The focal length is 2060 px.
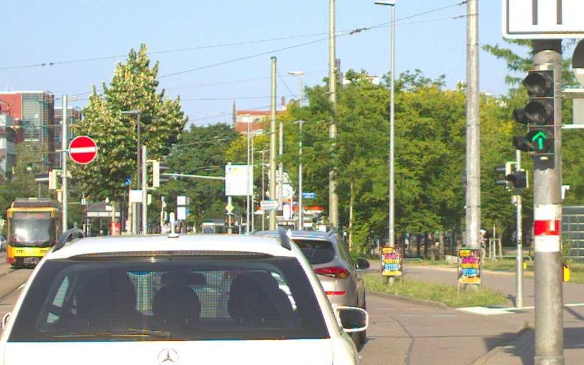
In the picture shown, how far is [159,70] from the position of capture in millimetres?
57818

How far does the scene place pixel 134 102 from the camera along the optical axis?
57.2 m

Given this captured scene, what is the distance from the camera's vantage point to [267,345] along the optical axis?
28.0 feet

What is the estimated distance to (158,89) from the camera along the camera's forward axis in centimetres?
5691

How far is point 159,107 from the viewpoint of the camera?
2238 inches

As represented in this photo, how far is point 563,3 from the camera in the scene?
1970cm

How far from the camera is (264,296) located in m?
8.53

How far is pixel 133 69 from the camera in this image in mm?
57494
